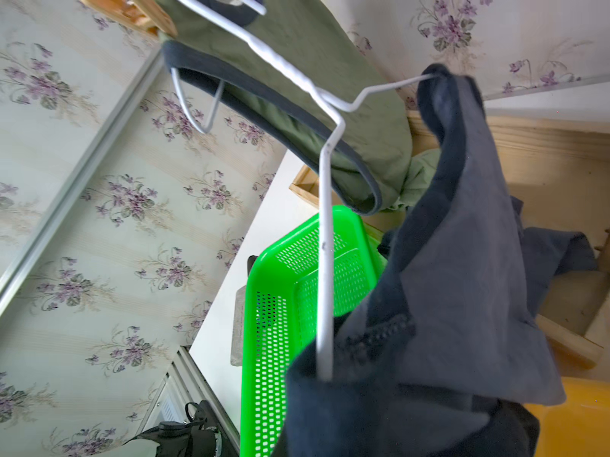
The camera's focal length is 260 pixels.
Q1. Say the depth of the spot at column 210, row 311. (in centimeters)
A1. Approx. 74.3 centimeters.

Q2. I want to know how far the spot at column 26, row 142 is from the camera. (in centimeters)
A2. Approx. 52.8 centimeters.

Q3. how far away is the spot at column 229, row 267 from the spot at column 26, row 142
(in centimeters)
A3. Approx. 50.5 centimeters.

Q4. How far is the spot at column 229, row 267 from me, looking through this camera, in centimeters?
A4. Approx. 83.3 centimeters.

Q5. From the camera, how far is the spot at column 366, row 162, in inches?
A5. Approx. 13.7 inches.

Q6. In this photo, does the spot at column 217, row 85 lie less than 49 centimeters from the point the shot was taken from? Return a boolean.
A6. True

